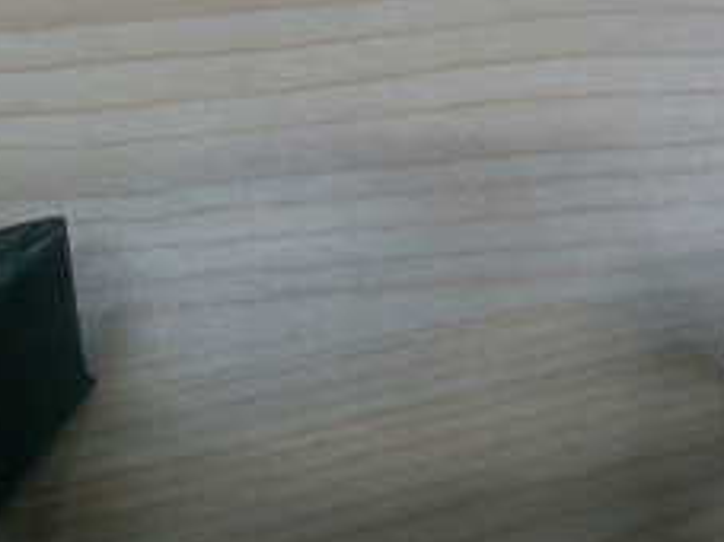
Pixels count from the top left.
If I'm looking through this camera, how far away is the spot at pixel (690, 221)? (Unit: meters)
That's 0.112 meters.
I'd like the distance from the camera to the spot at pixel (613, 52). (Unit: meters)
Approximately 0.124 meters.
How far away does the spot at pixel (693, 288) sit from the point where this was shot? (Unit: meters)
Looks like 0.108 meters.
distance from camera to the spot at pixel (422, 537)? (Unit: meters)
It's about 0.093 meters away.
